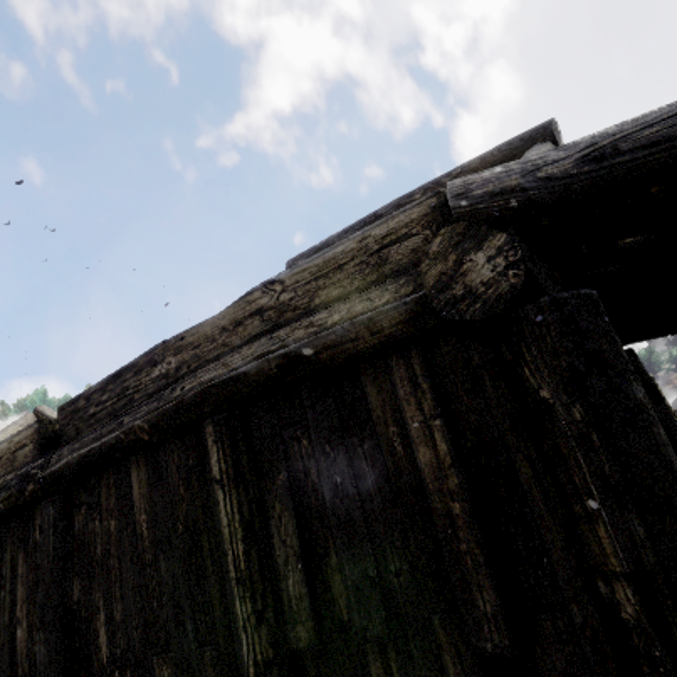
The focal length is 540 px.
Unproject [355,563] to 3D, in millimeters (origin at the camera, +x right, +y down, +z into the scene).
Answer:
(102, 1325, 3084)

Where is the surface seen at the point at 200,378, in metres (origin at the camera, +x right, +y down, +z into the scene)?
(-1.04, 0.31, 4.08)

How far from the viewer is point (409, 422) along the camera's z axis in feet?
9.96

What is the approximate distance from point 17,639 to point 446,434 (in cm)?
482

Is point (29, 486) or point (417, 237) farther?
point (29, 486)

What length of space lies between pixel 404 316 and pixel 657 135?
1.48 meters

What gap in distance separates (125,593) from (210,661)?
3.35ft

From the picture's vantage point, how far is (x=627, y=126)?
2634 mm

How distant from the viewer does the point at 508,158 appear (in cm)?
775

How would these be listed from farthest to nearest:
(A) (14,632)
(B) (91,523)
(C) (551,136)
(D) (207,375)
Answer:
(C) (551,136)
(A) (14,632)
(B) (91,523)
(D) (207,375)

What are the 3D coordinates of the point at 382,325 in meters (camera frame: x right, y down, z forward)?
(0.26, -0.08, 3.21)

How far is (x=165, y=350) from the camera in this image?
4.49 m

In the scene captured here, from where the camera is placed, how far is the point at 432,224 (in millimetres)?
3192

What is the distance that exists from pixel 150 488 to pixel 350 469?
6.36 ft

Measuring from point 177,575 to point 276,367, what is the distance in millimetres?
1785

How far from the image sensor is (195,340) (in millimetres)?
4299

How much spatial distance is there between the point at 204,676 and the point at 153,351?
2.51m

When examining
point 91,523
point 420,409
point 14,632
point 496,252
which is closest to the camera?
point 496,252

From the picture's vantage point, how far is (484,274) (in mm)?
2821

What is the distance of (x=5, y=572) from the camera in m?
5.39

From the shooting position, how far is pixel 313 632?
10.2 ft

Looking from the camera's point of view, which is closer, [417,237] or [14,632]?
[417,237]
